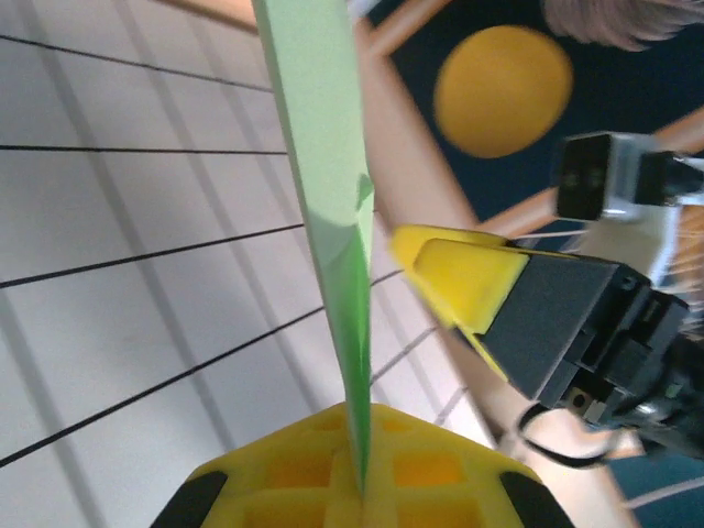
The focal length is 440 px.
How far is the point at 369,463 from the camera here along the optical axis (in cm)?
6.7

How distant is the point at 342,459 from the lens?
0.069 metres

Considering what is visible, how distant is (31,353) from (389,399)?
362 mm

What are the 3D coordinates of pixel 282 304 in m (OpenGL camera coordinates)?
(-0.069, -0.038, -0.445)

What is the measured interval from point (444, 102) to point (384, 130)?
106mm

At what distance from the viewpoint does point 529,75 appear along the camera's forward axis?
596 mm

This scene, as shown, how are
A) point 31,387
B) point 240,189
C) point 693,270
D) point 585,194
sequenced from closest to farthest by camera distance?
point 585,194 < point 31,387 < point 240,189 < point 693,270

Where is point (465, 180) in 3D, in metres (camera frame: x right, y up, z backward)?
(0.177, 0.131, -0.663)

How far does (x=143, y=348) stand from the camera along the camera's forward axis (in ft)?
1.050

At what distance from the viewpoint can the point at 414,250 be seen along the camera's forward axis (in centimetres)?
21.4

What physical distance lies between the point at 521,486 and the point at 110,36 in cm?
50.9

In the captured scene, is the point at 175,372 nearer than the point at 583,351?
No

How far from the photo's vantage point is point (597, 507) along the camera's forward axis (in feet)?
2.137

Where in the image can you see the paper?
[319, 132]

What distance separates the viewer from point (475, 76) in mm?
630

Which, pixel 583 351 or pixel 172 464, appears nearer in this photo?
pixel 583 351

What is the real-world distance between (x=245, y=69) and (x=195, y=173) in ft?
0.717

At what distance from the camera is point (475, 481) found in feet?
0.204
